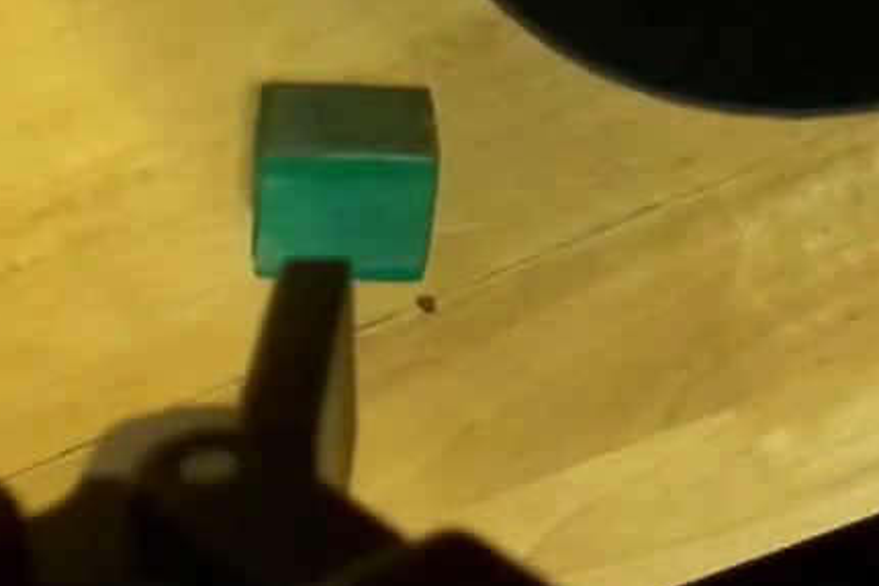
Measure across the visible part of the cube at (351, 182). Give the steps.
Real size ~ 4.2 cm
Endpoints: (252, 178), (438, 186)
Size in the image = sqrt((438 - 252)**2 + (186 - 178)**2) = 186 px
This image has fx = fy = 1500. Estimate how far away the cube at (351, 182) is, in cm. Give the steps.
Distance from the camera = focal length * real size / size in the image = 1500 * 4.2 / 186 = 33.9 cm
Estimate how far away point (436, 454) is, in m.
0.418
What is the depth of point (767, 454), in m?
0.433
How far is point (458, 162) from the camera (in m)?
0.363
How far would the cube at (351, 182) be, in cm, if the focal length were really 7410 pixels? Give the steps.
Distance from the camera = focal length * real size / size in the image = 7410 * 4.2 / 186 = 167.3 cm
